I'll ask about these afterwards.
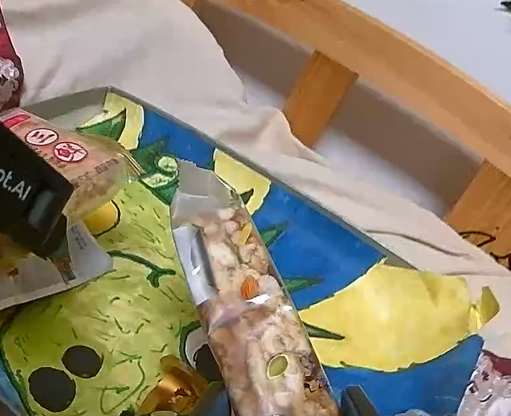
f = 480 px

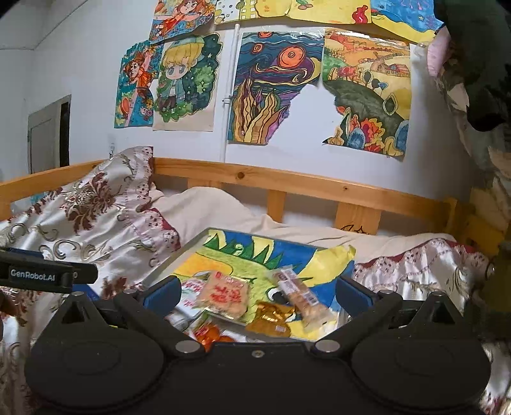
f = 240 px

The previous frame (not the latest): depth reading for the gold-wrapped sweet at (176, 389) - 22 cm
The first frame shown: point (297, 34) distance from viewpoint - 45 cm
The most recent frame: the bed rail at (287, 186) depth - 63 cm
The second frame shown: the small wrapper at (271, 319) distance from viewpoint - 34 cm
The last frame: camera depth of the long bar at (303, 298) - 37 cm
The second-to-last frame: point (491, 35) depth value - 44 cm
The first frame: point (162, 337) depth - 25 cm
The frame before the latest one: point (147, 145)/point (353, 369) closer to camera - Point (353, 369)
